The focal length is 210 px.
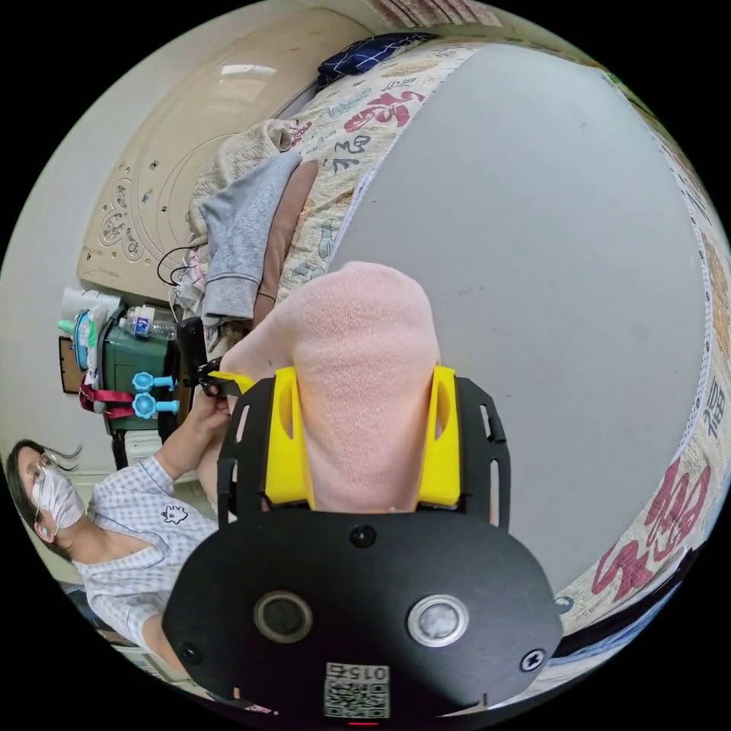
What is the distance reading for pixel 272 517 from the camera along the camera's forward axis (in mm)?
48
